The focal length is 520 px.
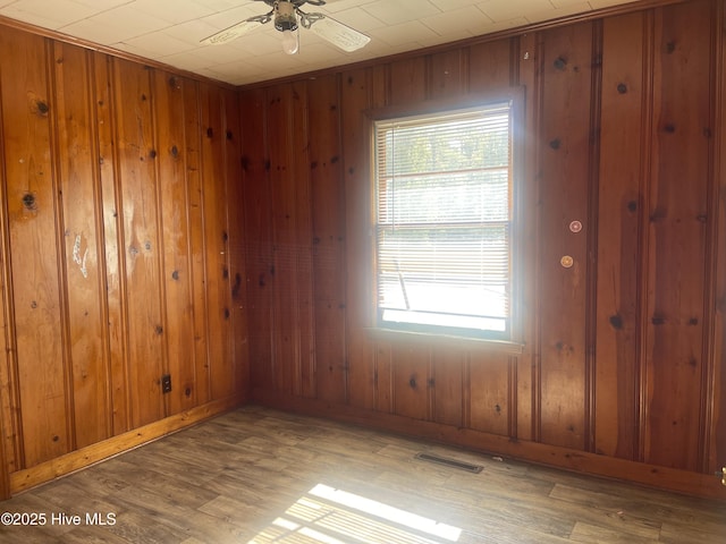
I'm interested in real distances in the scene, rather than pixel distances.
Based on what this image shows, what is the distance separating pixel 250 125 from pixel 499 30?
211cm

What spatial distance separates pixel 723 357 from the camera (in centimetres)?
271

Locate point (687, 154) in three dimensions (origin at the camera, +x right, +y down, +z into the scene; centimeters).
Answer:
(170, -62, 274)

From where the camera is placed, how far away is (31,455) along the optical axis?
2.99 meters

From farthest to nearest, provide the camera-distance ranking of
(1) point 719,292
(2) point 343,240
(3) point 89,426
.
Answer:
(2) point 343,240 → (3) point 89,426 → (1) point 719,292

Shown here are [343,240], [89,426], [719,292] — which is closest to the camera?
[719,292]

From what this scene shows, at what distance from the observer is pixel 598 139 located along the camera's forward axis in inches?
116

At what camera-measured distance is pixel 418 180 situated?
3516mm

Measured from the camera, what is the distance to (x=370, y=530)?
8.29 ft

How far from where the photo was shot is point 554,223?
3088mm

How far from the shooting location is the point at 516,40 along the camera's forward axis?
3135mm

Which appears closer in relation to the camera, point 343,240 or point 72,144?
point 72,144

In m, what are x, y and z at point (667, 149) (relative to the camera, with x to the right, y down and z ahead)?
(1.62, -0.66, 2.78)

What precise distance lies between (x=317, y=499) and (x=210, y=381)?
165 centimetres

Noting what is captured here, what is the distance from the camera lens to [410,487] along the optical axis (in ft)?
9.66

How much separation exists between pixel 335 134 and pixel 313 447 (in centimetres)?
223

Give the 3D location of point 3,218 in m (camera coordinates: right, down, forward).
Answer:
(-1.95, -0.29, 2.84)

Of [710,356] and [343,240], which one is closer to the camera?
[710,356]

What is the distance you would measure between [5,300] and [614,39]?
11.9ft

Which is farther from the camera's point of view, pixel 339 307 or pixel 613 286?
pixel 339 307

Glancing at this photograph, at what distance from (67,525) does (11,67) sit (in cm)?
245

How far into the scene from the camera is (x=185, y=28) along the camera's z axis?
3.00m

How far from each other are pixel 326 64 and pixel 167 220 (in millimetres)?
1592
